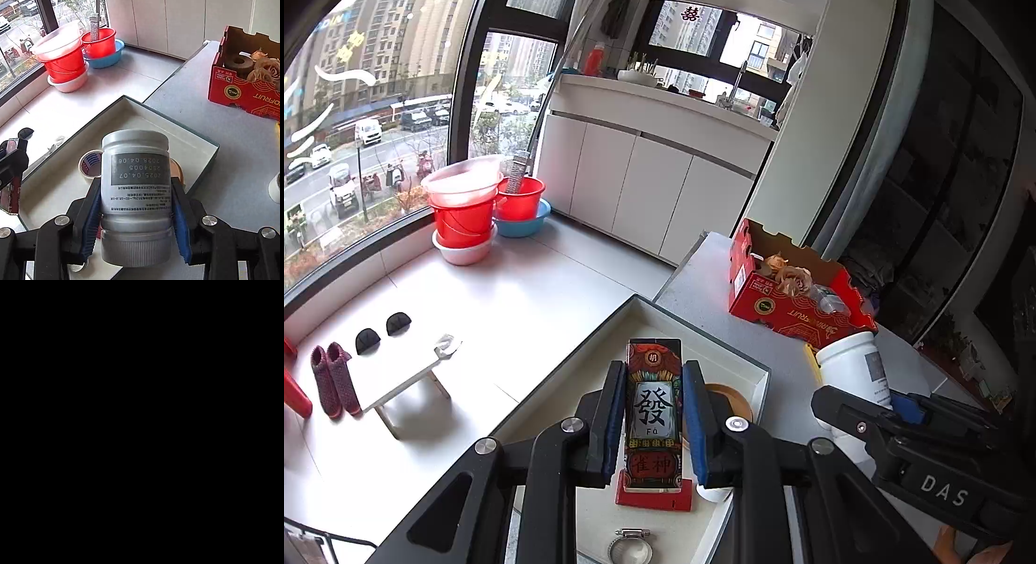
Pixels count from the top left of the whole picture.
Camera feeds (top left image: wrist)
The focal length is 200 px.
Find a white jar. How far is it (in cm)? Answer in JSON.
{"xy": [135, 182], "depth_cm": 9.2}
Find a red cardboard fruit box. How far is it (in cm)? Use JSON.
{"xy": [273, 91], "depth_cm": 29.6}
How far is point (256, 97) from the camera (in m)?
0.33
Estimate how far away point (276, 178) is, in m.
0.24
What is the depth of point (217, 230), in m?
0.07
